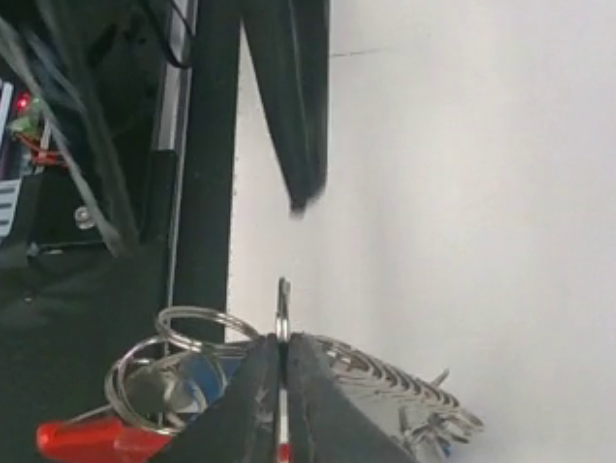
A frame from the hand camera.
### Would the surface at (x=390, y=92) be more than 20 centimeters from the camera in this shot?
Yep

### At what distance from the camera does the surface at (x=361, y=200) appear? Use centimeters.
42.8 centimeters

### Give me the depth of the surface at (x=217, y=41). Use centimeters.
50.8 centimeters

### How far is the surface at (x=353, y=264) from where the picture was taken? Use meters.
0.409 meters

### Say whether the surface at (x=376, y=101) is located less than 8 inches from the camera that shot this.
Nope

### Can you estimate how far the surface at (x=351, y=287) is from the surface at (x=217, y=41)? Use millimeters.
206 millimeters

